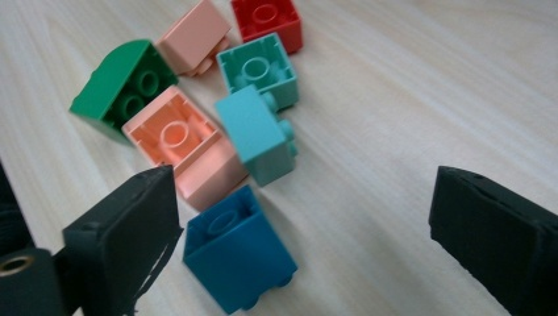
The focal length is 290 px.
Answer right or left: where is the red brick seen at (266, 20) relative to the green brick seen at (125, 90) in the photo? Right
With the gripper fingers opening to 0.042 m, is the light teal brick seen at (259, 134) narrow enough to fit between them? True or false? True
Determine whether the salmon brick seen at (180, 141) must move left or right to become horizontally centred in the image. Right
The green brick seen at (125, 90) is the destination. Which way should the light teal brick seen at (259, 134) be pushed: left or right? Left
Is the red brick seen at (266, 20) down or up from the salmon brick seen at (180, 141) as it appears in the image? Up
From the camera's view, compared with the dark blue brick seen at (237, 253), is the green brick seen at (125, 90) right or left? Left
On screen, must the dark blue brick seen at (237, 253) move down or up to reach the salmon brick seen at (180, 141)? Up
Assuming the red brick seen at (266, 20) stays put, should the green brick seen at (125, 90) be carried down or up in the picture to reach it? Up
